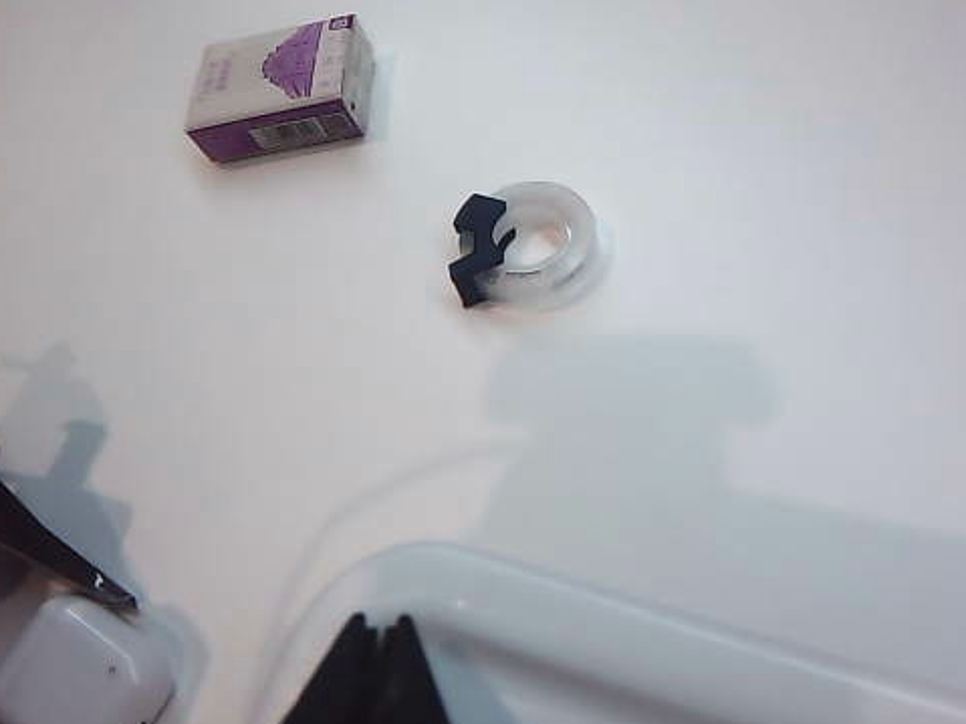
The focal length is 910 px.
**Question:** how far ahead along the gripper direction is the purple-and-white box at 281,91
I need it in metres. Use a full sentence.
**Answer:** Along the gripper's pointing direction, the purple-and-white box at 281,91 lies ahead of the fingertips by 0.31 metres.

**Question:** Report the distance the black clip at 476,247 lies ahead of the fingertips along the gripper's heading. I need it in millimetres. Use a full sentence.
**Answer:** The along-axis distance from the fingertips to the black clip at 476,247 works out to 223 millimetres.

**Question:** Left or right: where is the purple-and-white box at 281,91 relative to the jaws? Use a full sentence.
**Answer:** To reach the purple-and-white box at 281,91, the hand has to go left.

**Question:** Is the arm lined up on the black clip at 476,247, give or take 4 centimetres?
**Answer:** no

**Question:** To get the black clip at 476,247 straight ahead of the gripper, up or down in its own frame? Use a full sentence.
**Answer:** For pointing at the black clip at 476,247, the required vertical shift in the end effector's frame is down.

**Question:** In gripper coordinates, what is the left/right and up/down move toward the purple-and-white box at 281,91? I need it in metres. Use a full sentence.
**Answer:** The sideways and vertical offset from the gripper's axis to the purple-and-white box at 281,91 is 0.08 metres to the left and 0.05 metres down.

